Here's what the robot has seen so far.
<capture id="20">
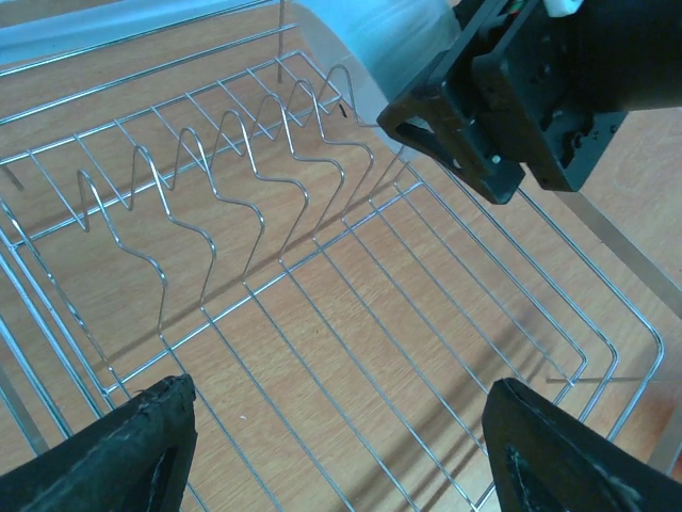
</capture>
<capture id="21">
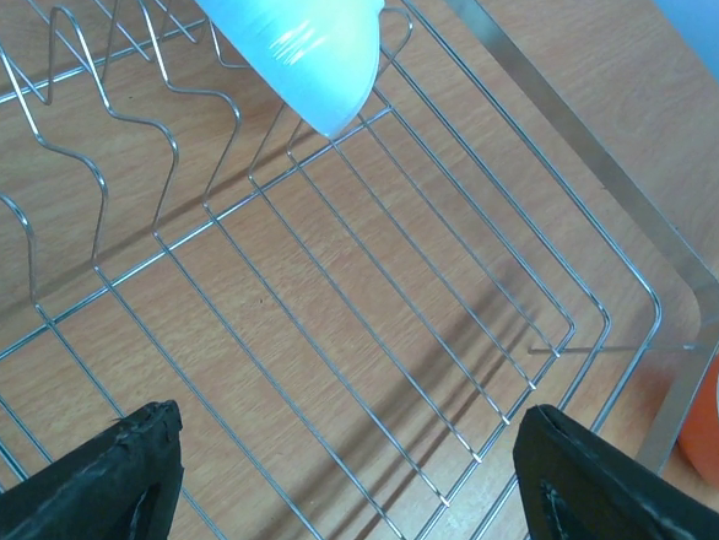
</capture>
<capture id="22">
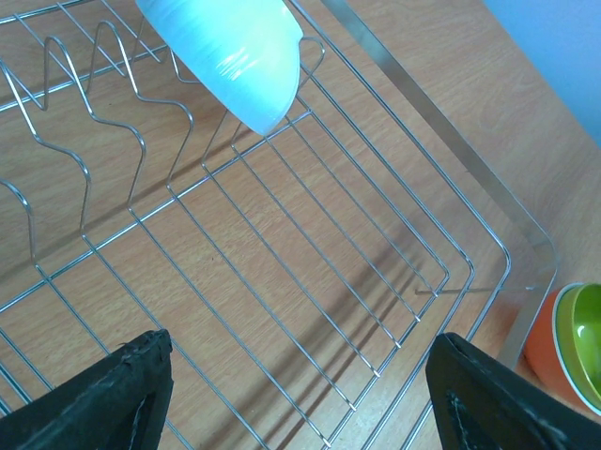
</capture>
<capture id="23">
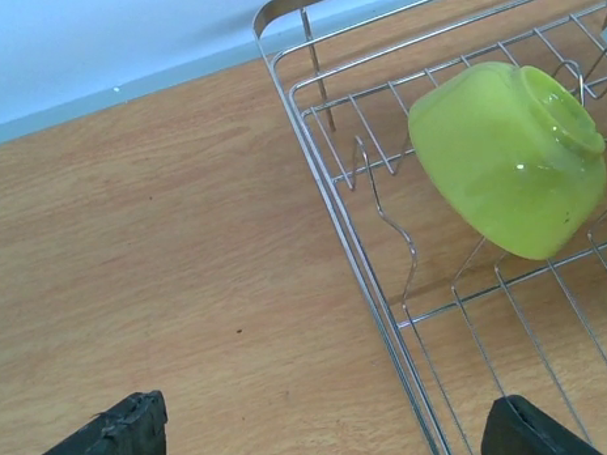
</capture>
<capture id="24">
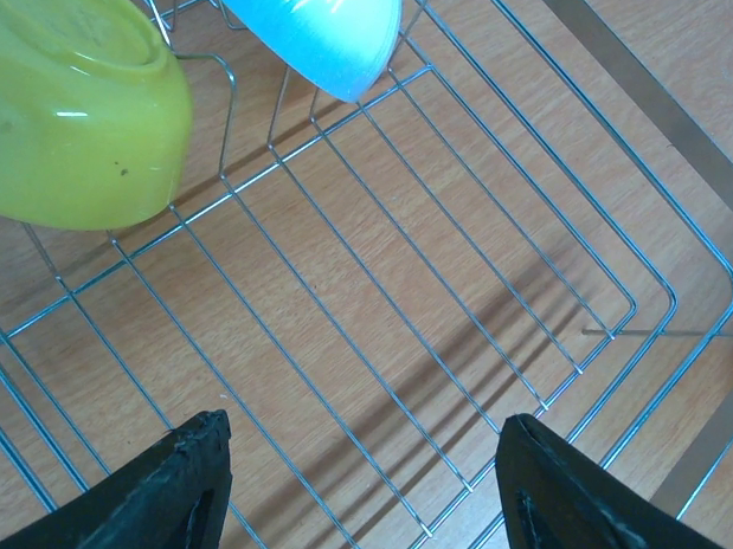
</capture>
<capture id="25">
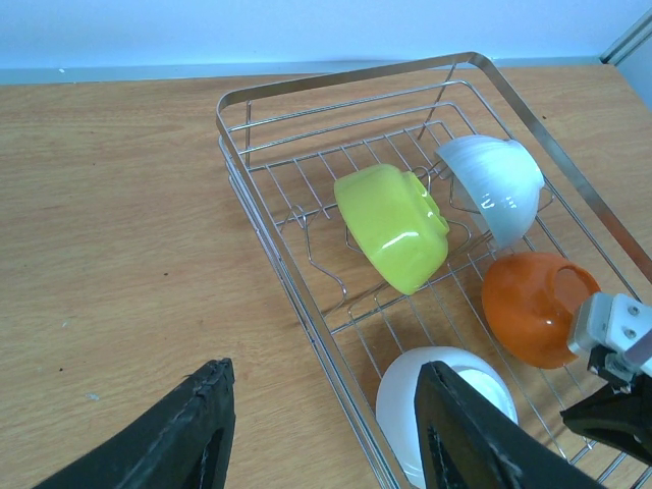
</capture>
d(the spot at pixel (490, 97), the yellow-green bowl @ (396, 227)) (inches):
16.3
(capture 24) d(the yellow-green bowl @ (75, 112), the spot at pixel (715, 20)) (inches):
19.3
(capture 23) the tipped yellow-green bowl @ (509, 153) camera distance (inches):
9.1
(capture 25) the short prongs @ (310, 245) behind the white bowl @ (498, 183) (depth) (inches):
2.3
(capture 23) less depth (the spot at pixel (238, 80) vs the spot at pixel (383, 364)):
spot at pixel (383, 364)
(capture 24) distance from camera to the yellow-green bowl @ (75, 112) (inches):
5.7
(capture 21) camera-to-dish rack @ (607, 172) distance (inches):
10.2
